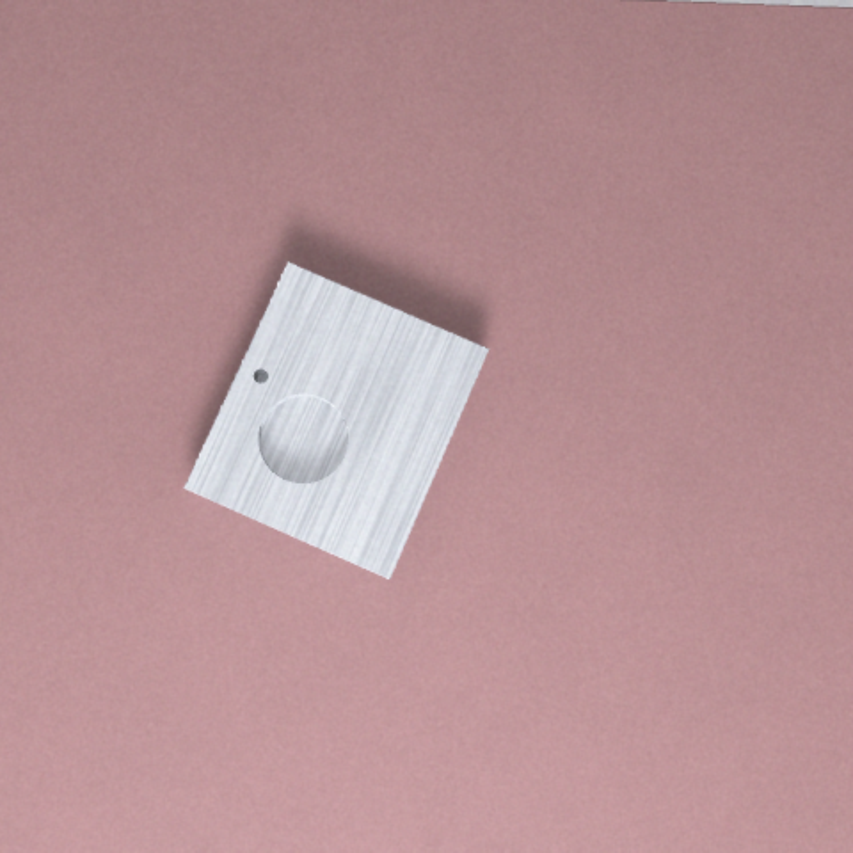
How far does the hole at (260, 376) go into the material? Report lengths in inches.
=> 0.4
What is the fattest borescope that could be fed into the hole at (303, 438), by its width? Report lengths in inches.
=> 1.3
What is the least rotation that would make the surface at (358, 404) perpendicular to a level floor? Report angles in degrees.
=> 90
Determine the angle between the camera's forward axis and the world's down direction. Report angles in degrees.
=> 7
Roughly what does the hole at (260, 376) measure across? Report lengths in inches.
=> 0.2
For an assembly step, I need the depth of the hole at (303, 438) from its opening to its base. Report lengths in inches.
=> 0.3
